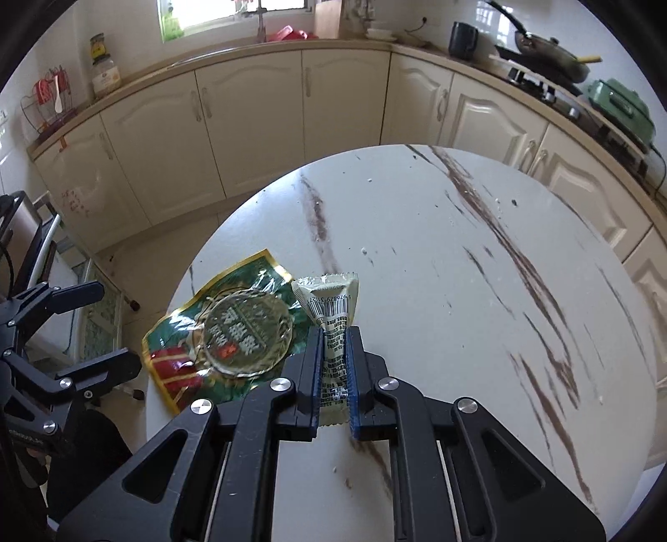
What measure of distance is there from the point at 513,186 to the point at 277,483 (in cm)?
37.4

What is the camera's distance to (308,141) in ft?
3.685

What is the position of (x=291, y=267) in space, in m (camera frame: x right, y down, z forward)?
(-0.027, -0.001, 0.175)

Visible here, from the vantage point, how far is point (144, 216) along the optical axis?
98.6 cm

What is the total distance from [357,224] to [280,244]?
62mm

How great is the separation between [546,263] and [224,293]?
0.274 metres

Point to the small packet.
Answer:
[332,304]

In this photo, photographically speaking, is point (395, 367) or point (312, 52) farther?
point (312, 52)

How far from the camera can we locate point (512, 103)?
50.3 cm

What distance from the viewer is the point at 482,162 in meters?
0.281

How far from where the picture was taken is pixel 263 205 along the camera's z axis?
213 millimetres

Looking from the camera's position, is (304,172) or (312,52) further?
(312,52)

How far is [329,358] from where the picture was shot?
106mm

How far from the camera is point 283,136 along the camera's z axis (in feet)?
3.427

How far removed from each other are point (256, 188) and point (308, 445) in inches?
49.62

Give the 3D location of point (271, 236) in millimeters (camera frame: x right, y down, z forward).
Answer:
(-46, -24, 191)

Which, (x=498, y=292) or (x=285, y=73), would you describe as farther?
(x=285, y=73)

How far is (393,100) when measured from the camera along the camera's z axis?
1013 millimetres
